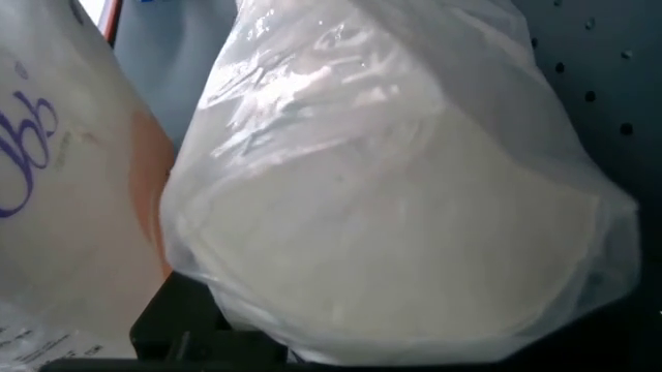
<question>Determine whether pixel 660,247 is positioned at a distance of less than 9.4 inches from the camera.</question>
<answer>Yep.</answer>
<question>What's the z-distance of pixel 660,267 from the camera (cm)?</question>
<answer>15.0 centimeters.</answer>
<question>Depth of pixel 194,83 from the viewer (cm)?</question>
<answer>29.7 centimeters.</answer>
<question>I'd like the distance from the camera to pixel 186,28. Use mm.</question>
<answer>347 millimeters.</answer>
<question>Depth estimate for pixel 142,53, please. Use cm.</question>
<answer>31.9 centimeters.</answer>
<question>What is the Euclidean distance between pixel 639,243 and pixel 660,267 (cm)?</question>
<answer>1.3 centimeters.</answer>
